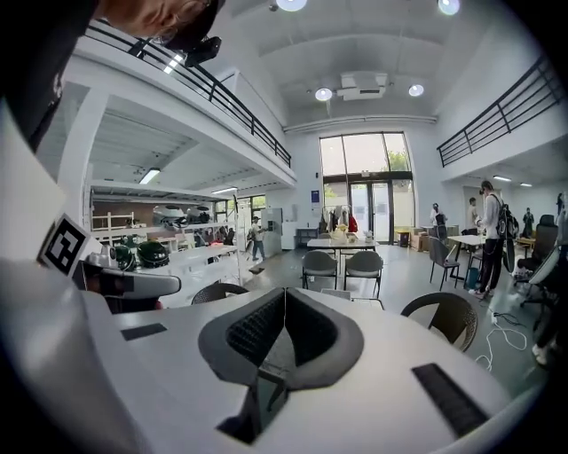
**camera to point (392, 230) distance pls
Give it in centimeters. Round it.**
425

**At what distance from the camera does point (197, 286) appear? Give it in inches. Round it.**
58

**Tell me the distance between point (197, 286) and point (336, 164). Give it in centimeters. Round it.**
570

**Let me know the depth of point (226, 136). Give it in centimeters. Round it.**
188

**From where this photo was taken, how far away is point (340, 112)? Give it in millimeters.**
4152

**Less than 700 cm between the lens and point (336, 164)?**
Yes

